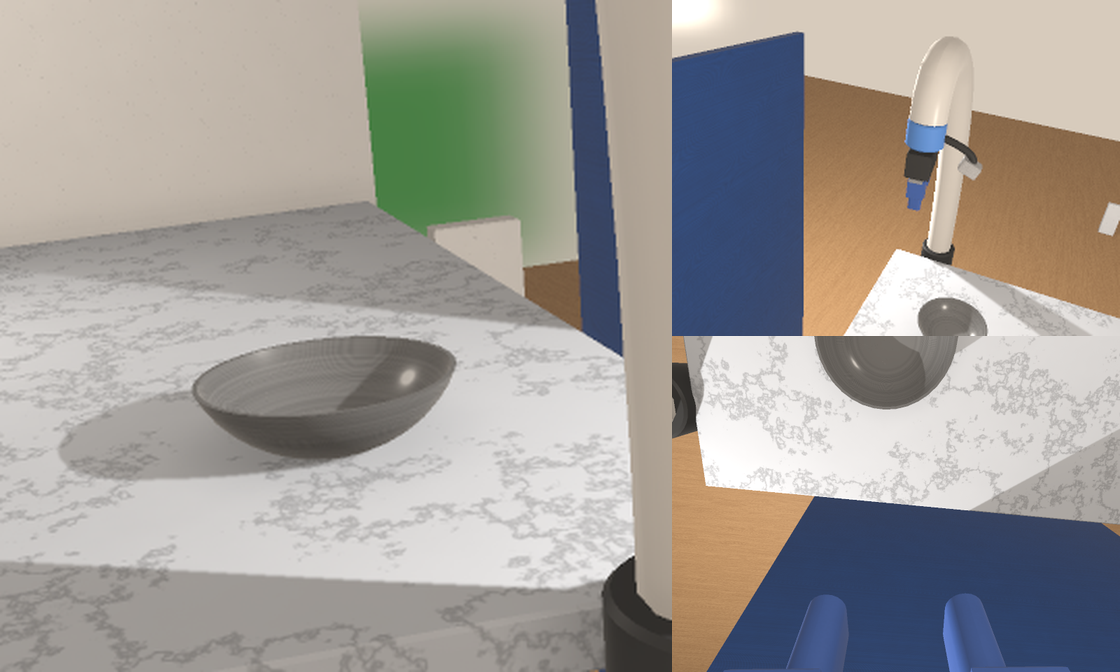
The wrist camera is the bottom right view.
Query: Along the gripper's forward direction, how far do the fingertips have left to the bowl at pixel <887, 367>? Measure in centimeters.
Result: 31.5 cm
